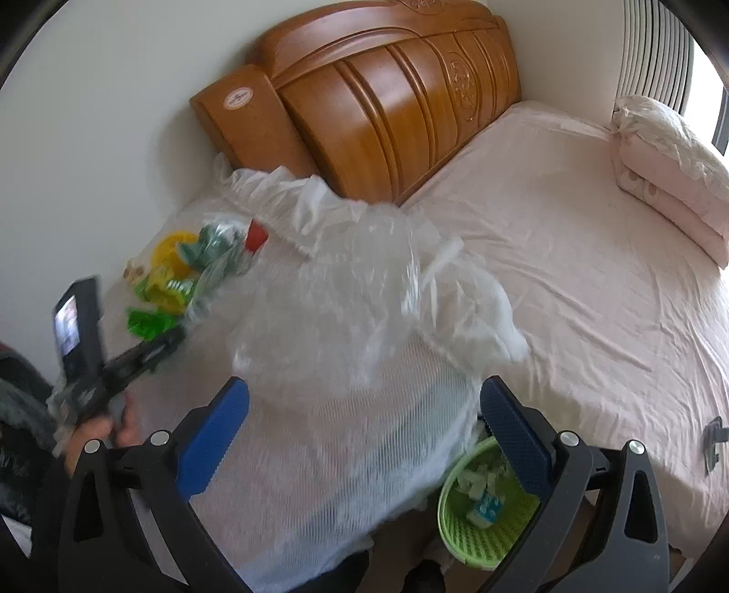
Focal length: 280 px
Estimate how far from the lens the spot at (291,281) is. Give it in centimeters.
roughly 29.1 cm
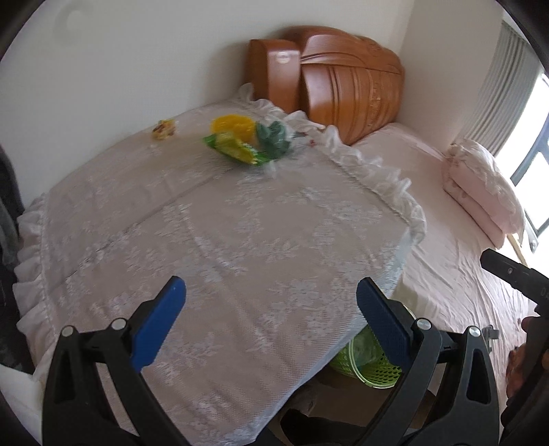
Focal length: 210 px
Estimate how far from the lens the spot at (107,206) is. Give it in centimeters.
roughly 28.0 cm
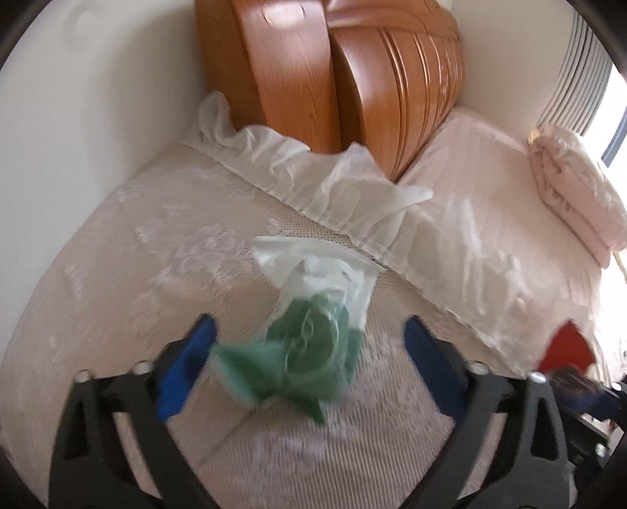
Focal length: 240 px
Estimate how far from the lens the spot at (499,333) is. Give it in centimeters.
roughly 13.1 cm
